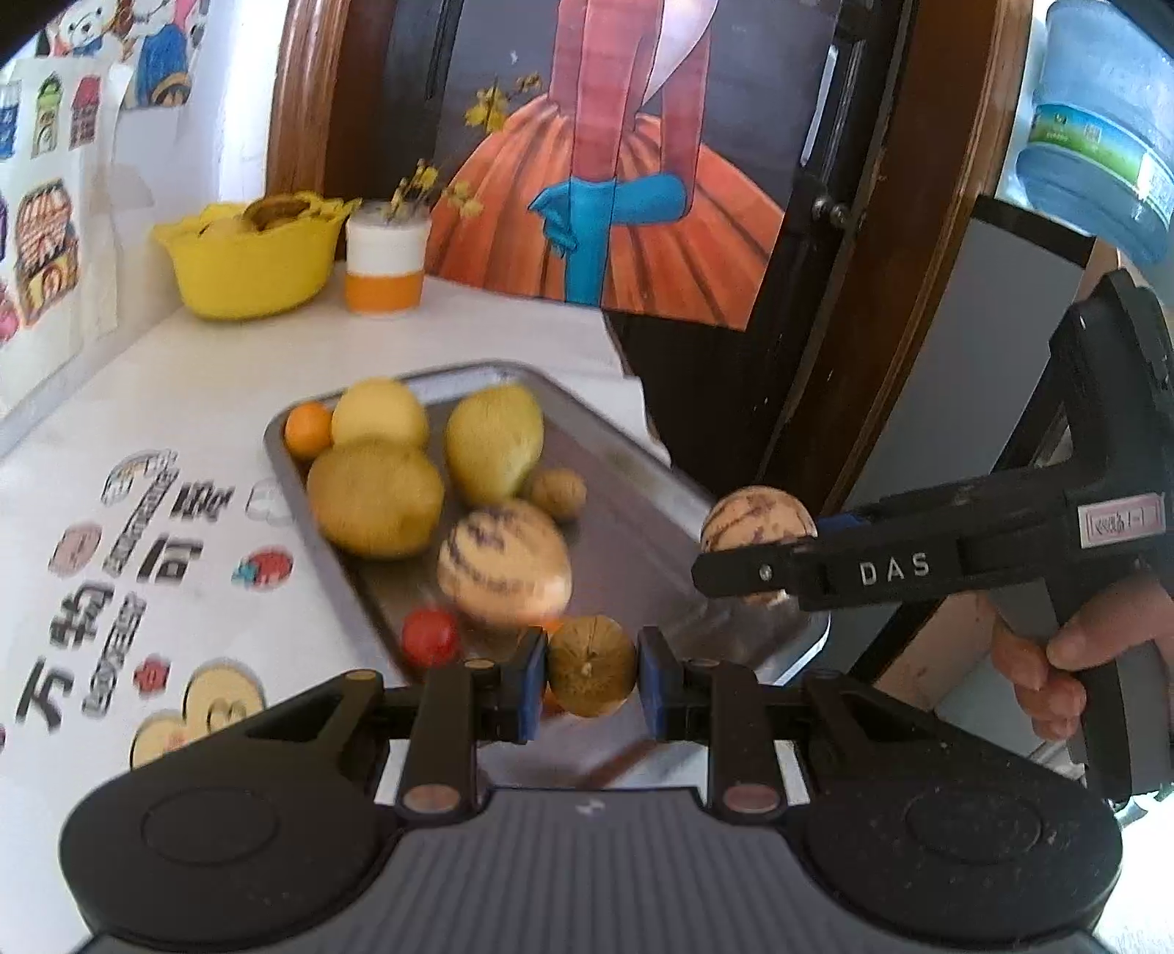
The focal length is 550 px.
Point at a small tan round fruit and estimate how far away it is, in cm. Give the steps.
Location: (591, 666)
Endpoints: (590, 718), (592, 616)
Size in pixels = sqrt((592 - 590)**2 + (718 - 616)**2) = 102 px
Actual size ~ 2.7 cm
Depth = focal length * actual size / size in pixels = 550 * 2.7 / 102 = 14.6 cm
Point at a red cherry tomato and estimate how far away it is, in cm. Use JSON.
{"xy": [431, 637], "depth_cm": 19.6}
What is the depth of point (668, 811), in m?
0.057
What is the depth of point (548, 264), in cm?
81.4
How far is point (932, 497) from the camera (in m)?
0.194
